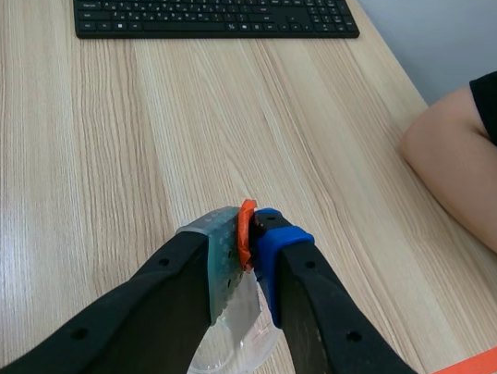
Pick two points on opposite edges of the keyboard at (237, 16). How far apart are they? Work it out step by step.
True size ≈ 40.3 cm
Edges: (75, 16), (351, 16)
Apparent size = 351 - 75 = 276 px
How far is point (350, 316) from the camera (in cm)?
7.1
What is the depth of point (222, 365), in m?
0.31
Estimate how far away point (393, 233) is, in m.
0.41
